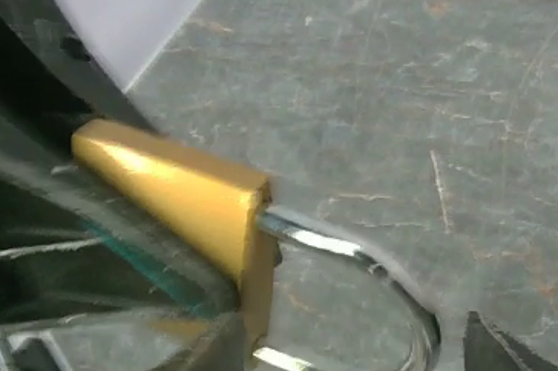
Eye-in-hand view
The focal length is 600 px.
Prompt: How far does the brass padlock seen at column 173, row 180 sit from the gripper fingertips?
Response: About 0.057 m from the brass padlock seen at column 173, row 180.

